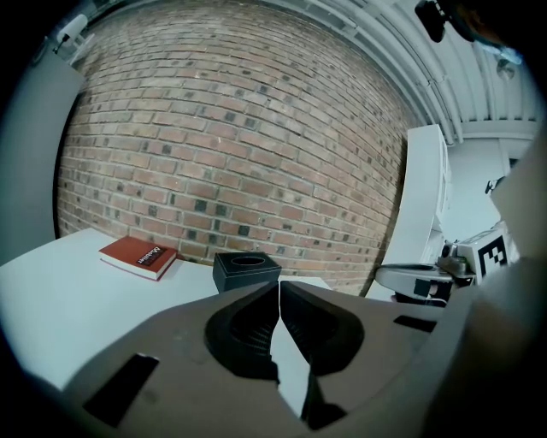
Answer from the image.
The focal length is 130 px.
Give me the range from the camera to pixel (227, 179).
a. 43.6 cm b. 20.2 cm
a
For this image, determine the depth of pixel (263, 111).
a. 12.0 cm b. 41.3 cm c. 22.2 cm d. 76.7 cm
b
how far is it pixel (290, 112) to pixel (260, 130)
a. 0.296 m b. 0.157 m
b
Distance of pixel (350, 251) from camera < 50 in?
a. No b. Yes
b
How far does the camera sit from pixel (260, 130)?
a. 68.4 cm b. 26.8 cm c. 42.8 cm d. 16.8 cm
c
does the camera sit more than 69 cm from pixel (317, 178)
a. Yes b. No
b
